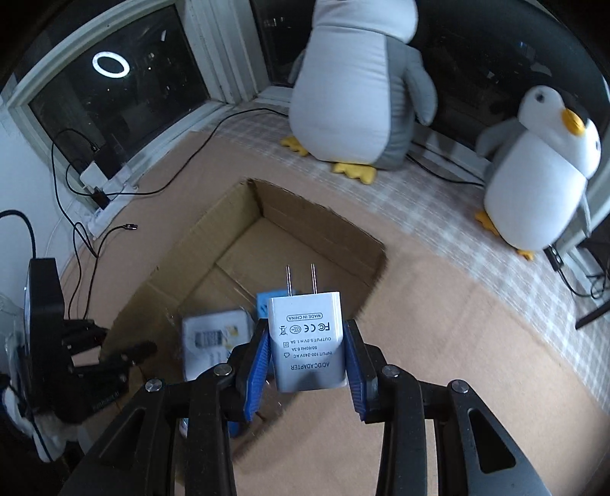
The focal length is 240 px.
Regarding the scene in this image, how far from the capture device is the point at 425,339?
7.72 inches

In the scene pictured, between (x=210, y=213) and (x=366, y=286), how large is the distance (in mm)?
169

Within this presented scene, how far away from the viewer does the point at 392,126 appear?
9.11 inches

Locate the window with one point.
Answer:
(114, 84)

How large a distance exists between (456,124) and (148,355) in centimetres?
51.7

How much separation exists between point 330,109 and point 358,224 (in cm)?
14.4

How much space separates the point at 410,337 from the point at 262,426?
0.160 metres

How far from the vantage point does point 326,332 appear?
10.6 centimetres

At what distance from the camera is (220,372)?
75mm

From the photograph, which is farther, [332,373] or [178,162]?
[178,162]

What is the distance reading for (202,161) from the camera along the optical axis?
0.363m

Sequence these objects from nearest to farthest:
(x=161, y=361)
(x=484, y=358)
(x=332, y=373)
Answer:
(x=332, y=373) → (x=484, y=358) → (x=161, y=361)

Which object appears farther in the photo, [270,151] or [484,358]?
[270,151]

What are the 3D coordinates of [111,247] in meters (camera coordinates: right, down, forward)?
(-0.343, -0.032, 0.310)

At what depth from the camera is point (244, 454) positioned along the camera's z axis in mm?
166

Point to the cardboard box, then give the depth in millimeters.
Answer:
(267, 214), 268 millimeters

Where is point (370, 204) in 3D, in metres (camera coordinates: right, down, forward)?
(0.078, -0.074, 0.274)

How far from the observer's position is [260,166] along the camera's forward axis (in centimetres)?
32.9

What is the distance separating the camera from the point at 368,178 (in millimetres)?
287
